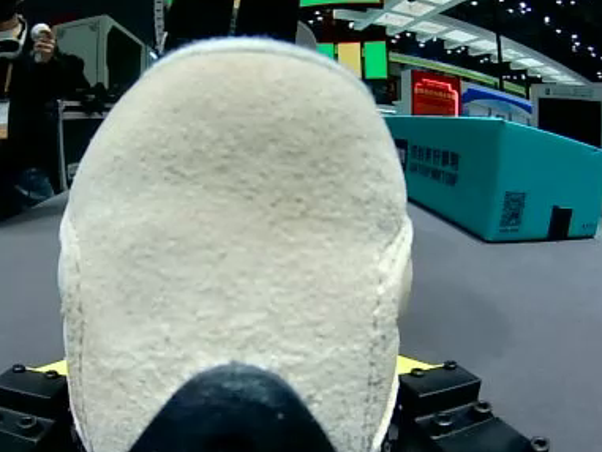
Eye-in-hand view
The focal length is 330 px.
1. Please compute the straight-line distance between point x=514, y=290 and point x=503, y=288. Use cm.
1
2. Figure out whether point x=481, y=201 or point x=503, y=288 is nearer the camera.
point x=503, y=288
3. Okay, point x=514, y=290 versus point x=188, y=269: which one's closer to the camera?
point x=188, y=269
4. So how far away from us is point x=481, y=41 in this picture? Use cm.
703
5. Point x=424, y=120 vs point x=501, y=389: is the first one nearer the camera?
no
